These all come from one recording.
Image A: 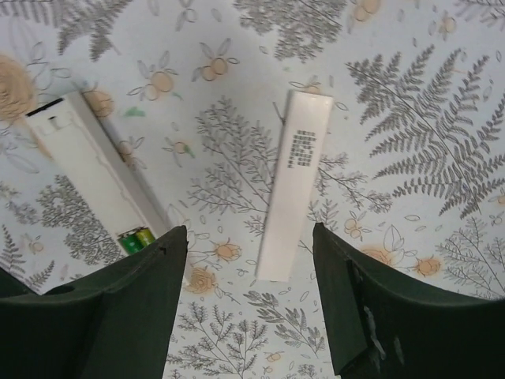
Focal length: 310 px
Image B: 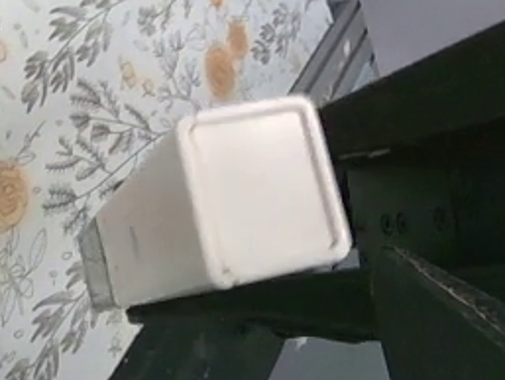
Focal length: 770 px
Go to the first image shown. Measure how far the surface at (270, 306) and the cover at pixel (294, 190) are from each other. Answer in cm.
roughly 11.4 centimeters
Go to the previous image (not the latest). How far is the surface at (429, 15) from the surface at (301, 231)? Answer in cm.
Approximately 16.3 centimeters.
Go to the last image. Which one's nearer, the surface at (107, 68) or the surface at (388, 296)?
The surface at (388, 296), by the look of it.
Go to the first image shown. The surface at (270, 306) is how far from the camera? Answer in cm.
Roughly 27.4 centimeters.
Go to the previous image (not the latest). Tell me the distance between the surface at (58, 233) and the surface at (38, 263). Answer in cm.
roughly 3.6 centimeters
